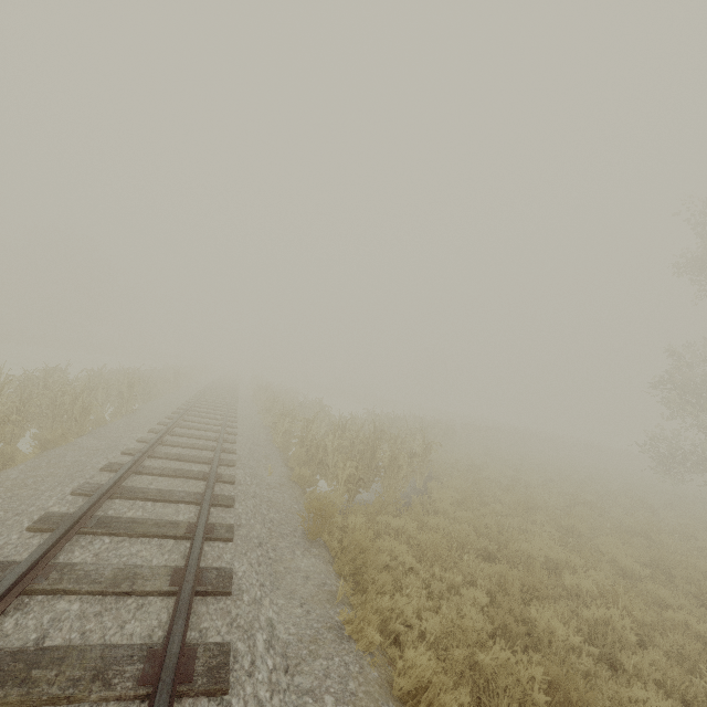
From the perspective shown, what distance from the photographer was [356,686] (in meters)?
3.31

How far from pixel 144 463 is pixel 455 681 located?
689cm

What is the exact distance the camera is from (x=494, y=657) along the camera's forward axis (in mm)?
4039

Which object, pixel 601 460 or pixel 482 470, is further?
pixel 601 460

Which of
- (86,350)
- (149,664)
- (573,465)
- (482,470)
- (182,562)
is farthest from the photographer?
(86,350)

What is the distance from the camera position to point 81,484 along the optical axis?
589 cm

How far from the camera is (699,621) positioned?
6.40m

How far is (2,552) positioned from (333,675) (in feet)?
12.6

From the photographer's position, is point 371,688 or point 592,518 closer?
point 371,688

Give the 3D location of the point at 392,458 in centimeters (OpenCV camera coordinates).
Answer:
(128, 346, 1158)

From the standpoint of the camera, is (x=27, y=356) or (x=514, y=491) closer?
(x=514, y=491)

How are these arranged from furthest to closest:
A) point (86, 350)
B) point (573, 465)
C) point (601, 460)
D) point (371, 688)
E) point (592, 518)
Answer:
point (86, 350) > point (601, 460) > point (573, 465) > point (592, 518) > point (371, 688)

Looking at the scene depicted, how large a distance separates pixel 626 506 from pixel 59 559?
18.7 metres

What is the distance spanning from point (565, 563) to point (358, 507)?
4.42 metres

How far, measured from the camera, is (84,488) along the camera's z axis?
18.9ft

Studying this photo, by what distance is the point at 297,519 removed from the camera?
6.77 m

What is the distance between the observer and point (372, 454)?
438 inches

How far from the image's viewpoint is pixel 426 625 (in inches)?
182

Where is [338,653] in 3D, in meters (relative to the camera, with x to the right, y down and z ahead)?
(-0.15, 3.11, 3.67)

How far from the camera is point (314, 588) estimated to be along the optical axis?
470cm

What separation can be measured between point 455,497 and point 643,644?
522 cm
